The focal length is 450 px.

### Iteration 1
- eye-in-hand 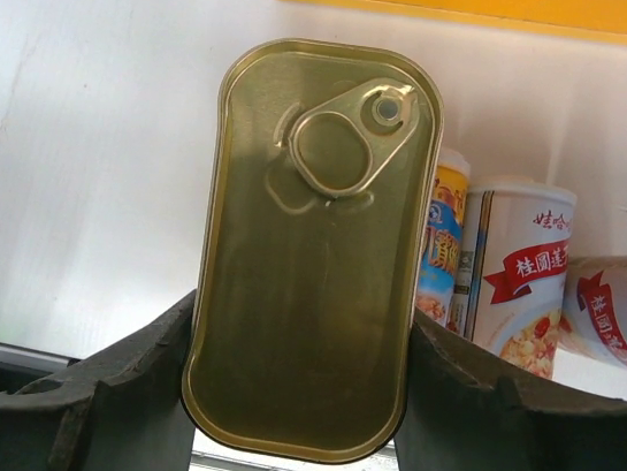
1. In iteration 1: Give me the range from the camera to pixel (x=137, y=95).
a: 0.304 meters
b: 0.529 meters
a

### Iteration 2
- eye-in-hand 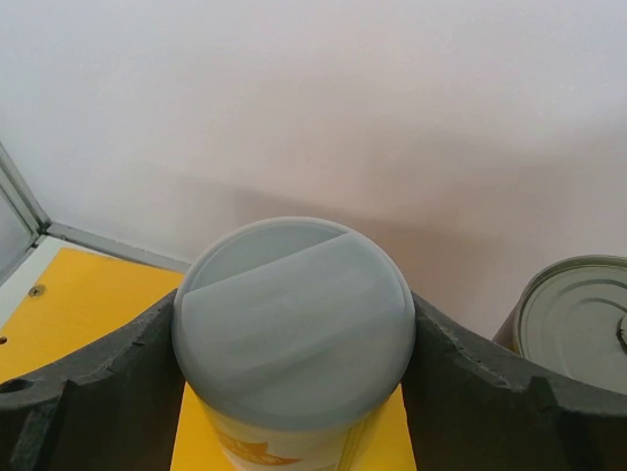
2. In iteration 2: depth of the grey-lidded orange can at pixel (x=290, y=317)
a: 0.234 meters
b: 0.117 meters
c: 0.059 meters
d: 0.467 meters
b
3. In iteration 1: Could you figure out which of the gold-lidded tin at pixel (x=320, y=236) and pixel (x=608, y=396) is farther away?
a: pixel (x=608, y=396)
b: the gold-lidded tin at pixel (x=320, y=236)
a
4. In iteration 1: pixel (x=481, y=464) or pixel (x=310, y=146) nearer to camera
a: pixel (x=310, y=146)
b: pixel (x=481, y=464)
b
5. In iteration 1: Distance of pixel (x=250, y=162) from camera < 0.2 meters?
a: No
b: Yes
b
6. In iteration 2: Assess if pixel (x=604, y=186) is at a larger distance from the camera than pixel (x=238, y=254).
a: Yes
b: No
a
